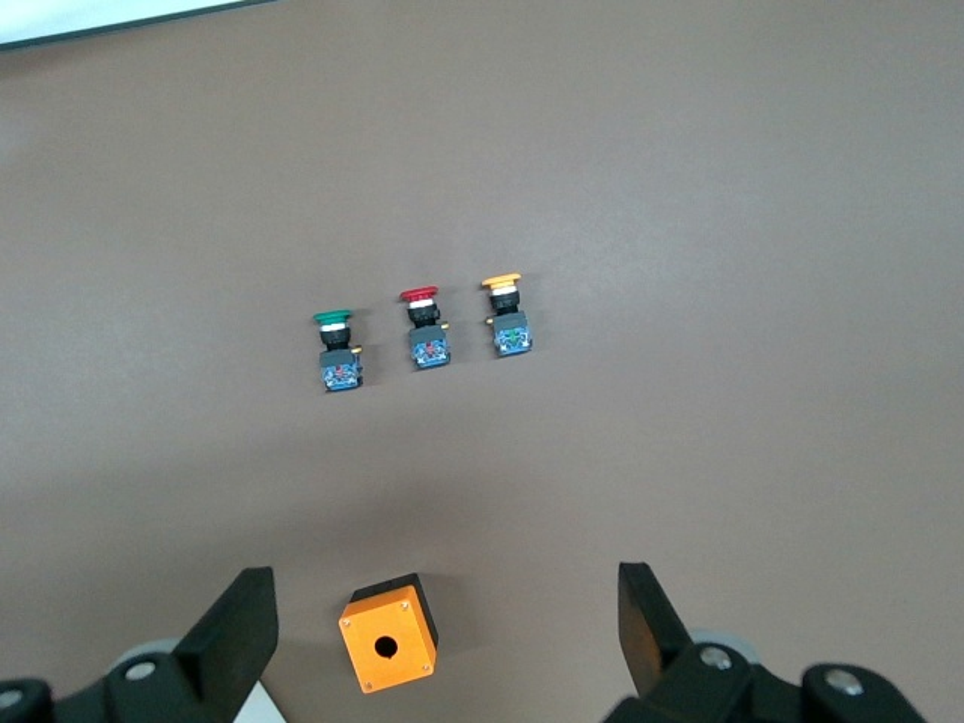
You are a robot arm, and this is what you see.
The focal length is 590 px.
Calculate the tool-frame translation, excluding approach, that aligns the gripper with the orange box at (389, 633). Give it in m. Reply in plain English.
To point right at the orange box at (389, 633), I need to shift 0.078 meters left and 0.242 meters down.
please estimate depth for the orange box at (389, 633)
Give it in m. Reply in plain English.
The orange box at (389, 633) appears at a camera distance of 0.555 meters.
